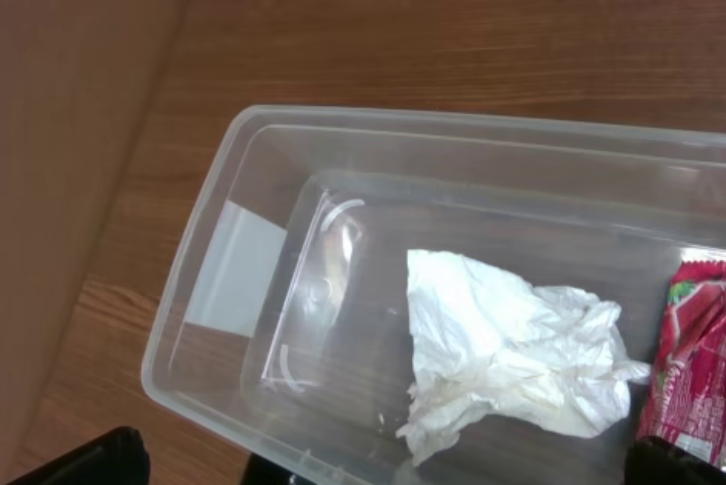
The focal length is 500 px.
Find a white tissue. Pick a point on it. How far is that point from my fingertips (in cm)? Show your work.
Where the fingertips would meet: pixel (384, 456), depth ≈ 9.5 cm
White tissue: pixel (519, 356), depth ≈ 27.1 cm
Ahead = object depth - fingertip depth = 27.1 - 9.5 = 17.6 cm
Right of the fingertips ≈ 7.1 cm
Down from the fingertips ≈ 0.8 cm
Straight-line distance = sqrt(ahead^2 + right^2 + down^2) = sqrt(17.6^2 + 7.1^2 + 0.8^2) = 19.0 cm
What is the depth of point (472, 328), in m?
0.280
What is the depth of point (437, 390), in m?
0.281
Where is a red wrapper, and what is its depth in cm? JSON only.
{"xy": [714, 290], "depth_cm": 25.3}
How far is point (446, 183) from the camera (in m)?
0.334
